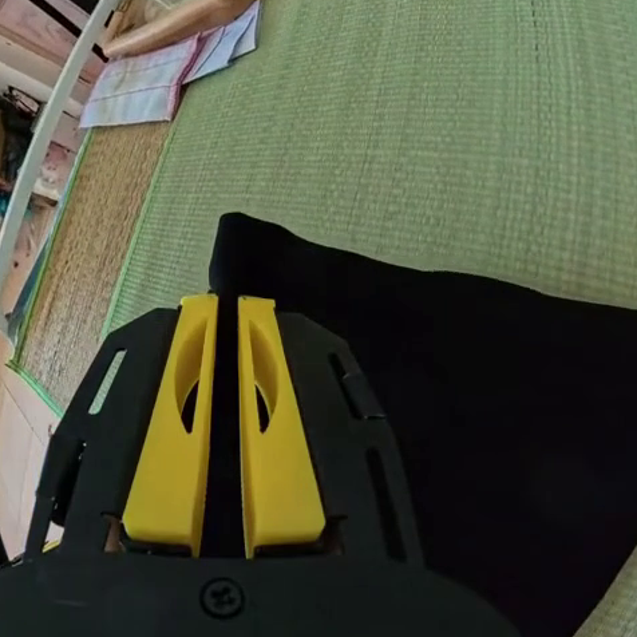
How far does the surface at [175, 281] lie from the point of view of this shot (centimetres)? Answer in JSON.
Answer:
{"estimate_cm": 50.4}
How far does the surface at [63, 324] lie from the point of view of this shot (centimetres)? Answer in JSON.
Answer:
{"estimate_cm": 62.7}
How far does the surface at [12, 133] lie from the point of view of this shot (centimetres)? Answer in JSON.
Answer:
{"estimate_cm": 174.7}
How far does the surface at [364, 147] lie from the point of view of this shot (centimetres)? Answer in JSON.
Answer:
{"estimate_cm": 41.4}
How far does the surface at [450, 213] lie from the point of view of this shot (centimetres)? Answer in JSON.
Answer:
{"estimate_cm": 36.1}
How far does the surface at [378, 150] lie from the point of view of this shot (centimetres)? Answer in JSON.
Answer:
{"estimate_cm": 40.6}
